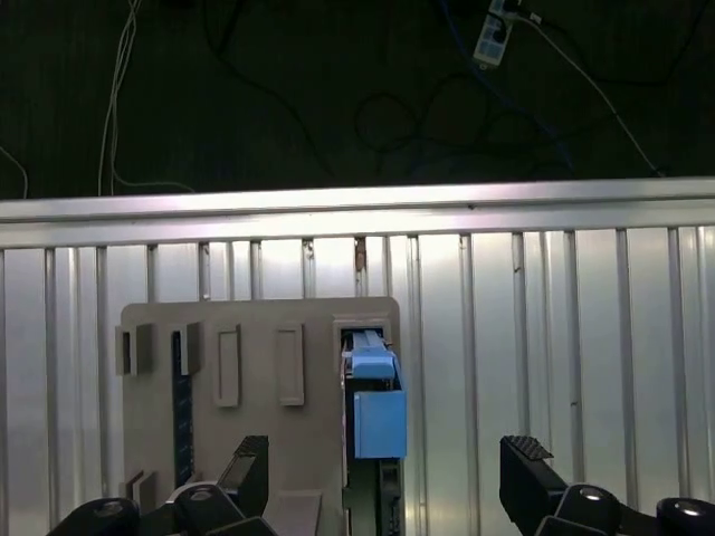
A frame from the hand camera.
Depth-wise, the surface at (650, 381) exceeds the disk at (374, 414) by 159 mm.
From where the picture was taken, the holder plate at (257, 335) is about 327 mm away.
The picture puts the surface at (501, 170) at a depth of 1174 mm.
